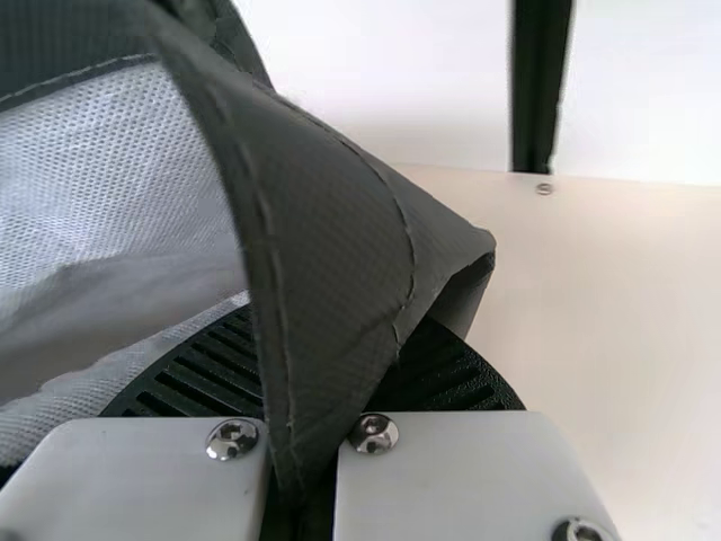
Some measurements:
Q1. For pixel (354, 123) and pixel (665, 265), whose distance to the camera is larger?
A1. Pixel (354, 123)

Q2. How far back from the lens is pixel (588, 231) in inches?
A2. 16.2 inches

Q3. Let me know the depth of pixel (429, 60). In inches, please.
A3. 14.7 inches

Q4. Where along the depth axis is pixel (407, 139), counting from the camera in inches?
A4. 18.5 inches

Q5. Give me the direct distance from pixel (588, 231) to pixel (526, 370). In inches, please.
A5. 5.7 inches

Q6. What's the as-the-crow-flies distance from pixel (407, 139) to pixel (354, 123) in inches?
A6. 2.3 inches

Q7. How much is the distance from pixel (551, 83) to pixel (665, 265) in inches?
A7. 7.2 inches

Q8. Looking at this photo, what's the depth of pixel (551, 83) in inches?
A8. 14.0 inches

